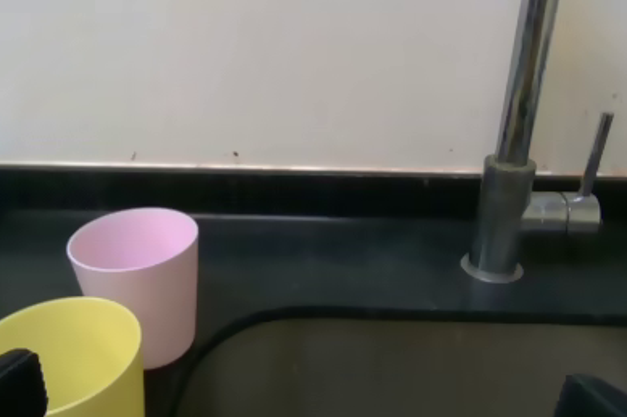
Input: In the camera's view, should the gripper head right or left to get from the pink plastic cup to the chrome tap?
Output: right
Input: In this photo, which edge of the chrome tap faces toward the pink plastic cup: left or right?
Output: left
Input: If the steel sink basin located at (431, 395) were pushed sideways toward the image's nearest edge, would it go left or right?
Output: right
